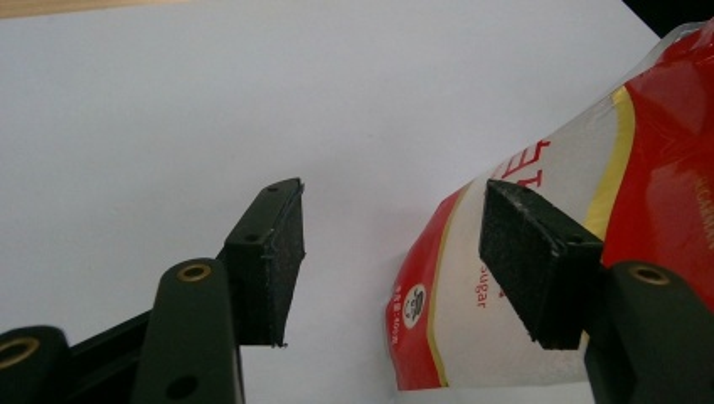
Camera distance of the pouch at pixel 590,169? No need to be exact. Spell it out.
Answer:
One hundred twenty millimetres.
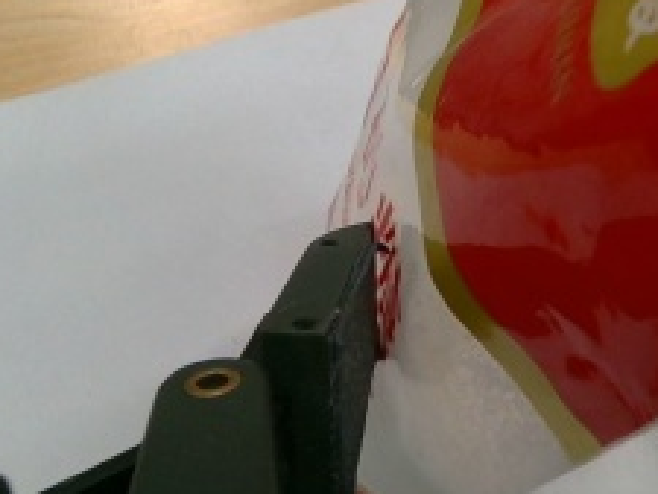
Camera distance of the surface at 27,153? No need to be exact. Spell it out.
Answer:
Two hundred forty-six millimetres.
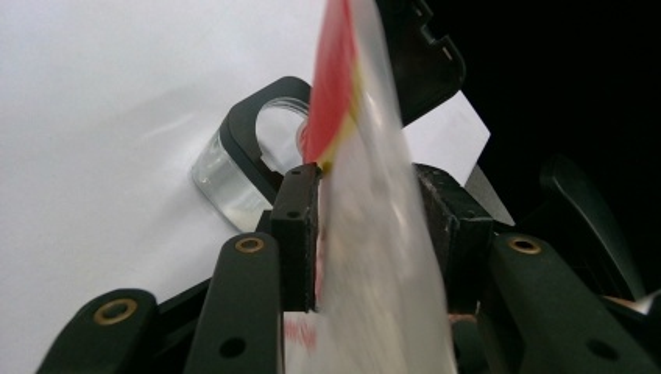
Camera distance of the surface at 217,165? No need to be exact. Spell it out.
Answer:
Two hundred thirteen millimetres.
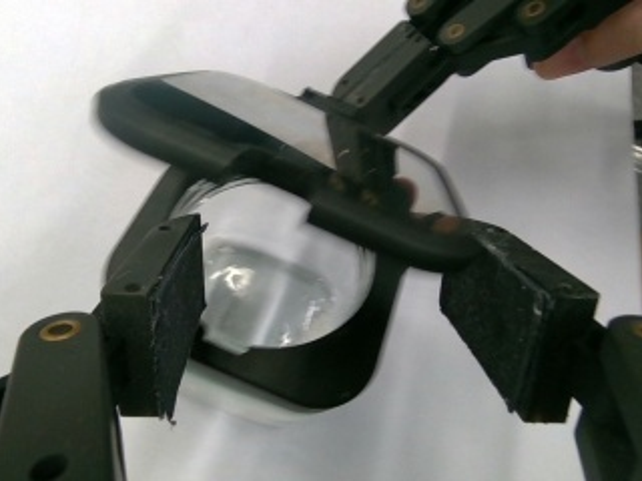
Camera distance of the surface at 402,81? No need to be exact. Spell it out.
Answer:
One hundred fifty-four millimetres.
